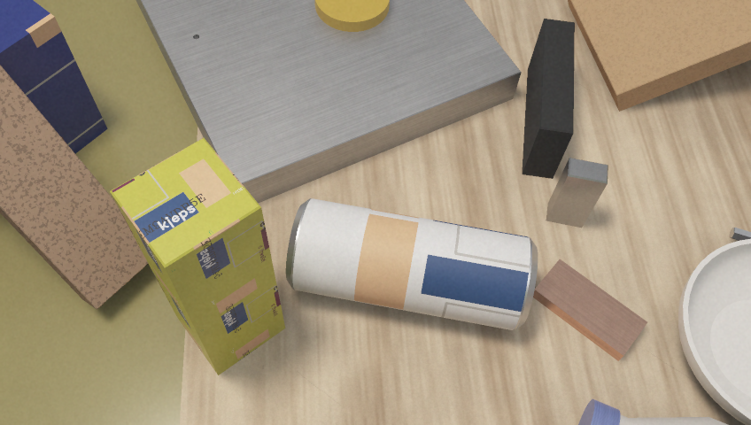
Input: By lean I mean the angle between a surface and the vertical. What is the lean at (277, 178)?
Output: 0 degrees
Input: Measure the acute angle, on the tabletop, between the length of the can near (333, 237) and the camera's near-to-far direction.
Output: 83 degrees
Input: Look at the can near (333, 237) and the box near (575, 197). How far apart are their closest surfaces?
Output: 3.7cm
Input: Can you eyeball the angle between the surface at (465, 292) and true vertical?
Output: 41 degrees
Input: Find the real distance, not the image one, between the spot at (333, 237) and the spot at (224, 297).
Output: 7.5cm
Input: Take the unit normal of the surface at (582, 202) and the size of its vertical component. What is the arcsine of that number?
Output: 0 degrees
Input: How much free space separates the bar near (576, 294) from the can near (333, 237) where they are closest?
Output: 0.7cm
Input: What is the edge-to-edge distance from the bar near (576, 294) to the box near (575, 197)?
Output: 3.0cm
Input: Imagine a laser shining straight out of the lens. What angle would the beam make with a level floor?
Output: 60 degrees
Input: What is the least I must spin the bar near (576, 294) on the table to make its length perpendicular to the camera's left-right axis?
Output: 52 degrees
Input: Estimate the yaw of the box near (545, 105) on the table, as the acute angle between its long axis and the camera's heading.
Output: 5 degrees
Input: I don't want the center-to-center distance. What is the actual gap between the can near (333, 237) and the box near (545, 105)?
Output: 6.5cm
